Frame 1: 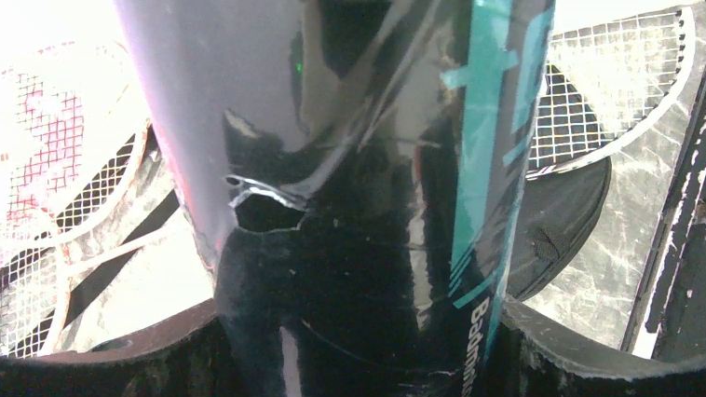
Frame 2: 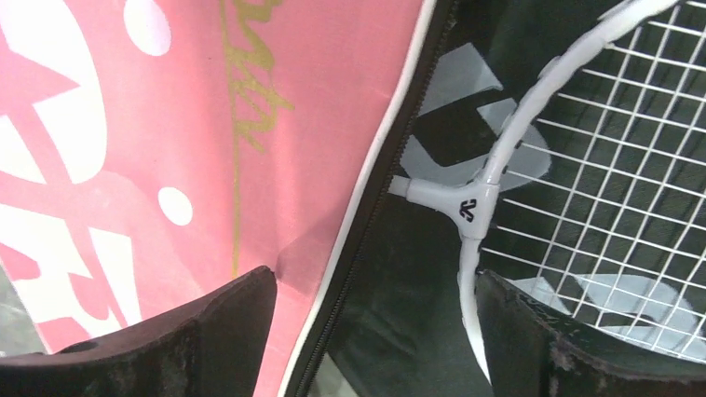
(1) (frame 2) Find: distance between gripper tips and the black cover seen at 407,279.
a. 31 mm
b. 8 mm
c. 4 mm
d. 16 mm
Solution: a
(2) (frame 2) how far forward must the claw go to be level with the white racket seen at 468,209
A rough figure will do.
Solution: 16 mm
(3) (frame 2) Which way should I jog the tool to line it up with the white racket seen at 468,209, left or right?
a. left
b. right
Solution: b
